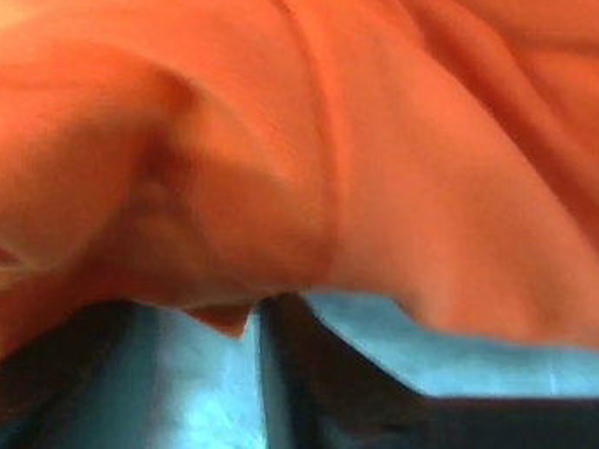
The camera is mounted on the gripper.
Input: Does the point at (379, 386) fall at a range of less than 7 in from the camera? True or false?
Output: true
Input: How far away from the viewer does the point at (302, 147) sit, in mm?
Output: Its depth is about 104 mm.
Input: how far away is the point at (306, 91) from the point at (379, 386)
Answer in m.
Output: I get 0.044 m.
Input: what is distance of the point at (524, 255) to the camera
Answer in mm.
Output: Around 119 mm.
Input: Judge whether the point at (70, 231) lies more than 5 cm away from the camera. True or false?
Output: true
